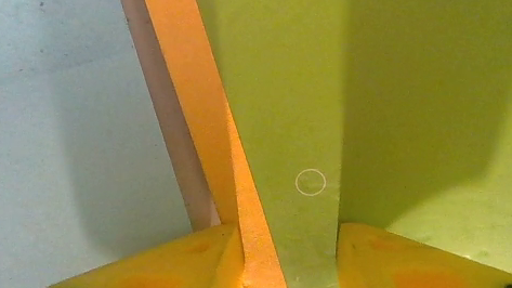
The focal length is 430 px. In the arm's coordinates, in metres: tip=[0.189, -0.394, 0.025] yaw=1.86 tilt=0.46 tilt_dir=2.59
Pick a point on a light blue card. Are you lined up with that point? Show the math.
Light blue card: pixel (31, 108)
Spot straight below the gripper: (288, 244)
Offset right in the picture ~ -0.047 m
Offset up in the picture ~ 0.034 m
Picture right, in the arm's axes = (cos(yaw), sin(yaw)) = (cos(1.86), sin(1.86)) = (-0.285, 0.958)
Picture up, in the arm's axes = (-sin(yaw), cos(yaw)) = (-0.958, -0.285)
Move = offset right * picture right + offset up * picture up = -0.047 * (-0.285, 0.958) + 0.034 * (-0.958, -0.285) = (-0.019, -0.055) m
New position = tip + move = (0.189, -0.394) + (-0.019, -0.055) = (0.170, -0.449) m
Length of the move = sqrt((-0.019)**2 + (-0.055)**2) = 0.058 m
Lined up (within 0.02 m)? 0.058 >= 0.02, so no
